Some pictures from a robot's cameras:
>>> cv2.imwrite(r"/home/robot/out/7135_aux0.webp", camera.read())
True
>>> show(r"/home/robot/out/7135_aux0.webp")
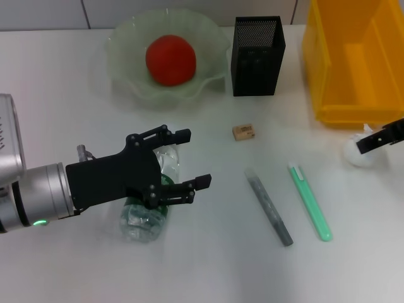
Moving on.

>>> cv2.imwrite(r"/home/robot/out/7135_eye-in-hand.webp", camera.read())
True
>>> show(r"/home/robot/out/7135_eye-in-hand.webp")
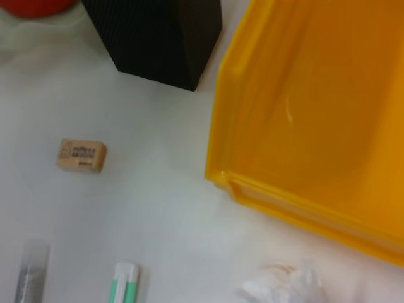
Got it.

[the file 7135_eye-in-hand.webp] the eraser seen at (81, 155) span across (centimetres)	2.3
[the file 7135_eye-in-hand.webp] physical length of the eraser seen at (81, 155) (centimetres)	3.3
